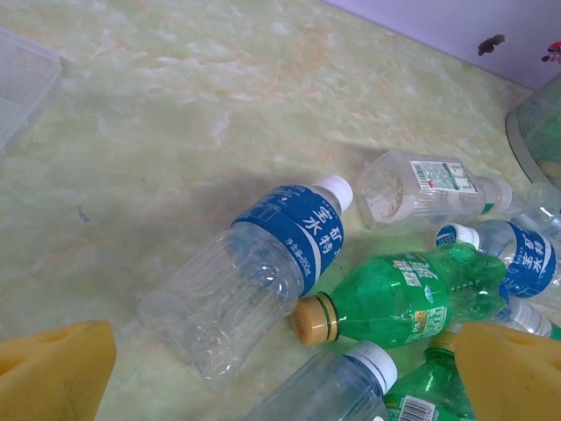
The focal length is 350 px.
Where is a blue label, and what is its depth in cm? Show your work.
Pixel: (294, 214)
Opposite edges: (264, 196), (330, 263)
Apparent size = sqrt((330 - 264)^2 + (263 - 196)^2) = 94 px
Physical size ≈ 5.8 cm
Depth = focal length * physical size / apparent size = 350 * 5.8 / 94 = 21.6 cm
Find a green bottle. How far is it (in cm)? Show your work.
Pixel: (400, 298)
Opposite edges: (391, 254), (406, 343)
Apparent size = sqrt((406 - 391)^2 + (343 - 254)^2) = 90 px
Physical size ≈ 5.8 cm
Depth = focal length * physical size / apparent size = 350 * 5.8 / 90 = 22.6 cm
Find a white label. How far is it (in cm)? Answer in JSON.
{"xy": [435, 175], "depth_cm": 27.7}
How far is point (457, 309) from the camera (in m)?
0.229
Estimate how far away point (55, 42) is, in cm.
26.1
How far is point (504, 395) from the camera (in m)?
0.074
